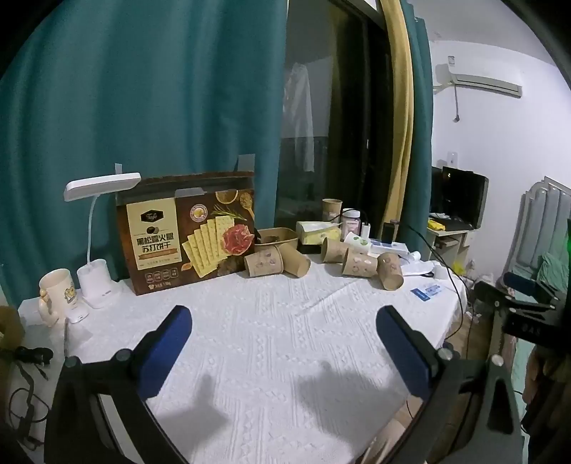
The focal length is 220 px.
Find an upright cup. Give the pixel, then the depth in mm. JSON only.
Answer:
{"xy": [332, 210], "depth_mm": 778}

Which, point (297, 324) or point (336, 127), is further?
point (336, 127)

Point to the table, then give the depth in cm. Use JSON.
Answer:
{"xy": [271, 356], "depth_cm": 32.3}

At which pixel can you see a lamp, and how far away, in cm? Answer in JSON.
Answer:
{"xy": [95, 282], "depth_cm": 37.2}

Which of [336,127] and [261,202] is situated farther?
[336,127]

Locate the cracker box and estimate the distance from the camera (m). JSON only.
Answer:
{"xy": [191, 231], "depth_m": 0.471}

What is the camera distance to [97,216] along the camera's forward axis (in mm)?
413

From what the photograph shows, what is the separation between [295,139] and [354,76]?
2.094 feet

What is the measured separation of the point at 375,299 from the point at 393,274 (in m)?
0.08

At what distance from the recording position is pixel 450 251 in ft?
4.49

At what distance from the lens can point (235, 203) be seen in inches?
20.25

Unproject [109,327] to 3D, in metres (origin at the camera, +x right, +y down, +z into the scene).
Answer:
(-0.346, 0.168, 0.313)

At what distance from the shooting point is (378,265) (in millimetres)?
536

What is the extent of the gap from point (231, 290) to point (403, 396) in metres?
0.42

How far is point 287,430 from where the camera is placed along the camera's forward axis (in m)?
0.20

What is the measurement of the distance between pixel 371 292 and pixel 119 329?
1.874 ft

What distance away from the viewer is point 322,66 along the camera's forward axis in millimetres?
1167

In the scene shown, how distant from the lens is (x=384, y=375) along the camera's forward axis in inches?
10.90

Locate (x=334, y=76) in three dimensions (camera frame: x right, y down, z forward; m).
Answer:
(0.351, -1.122, 1.136)

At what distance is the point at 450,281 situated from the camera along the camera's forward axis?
52.1 centimetres

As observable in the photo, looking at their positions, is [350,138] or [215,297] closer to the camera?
[215,297]
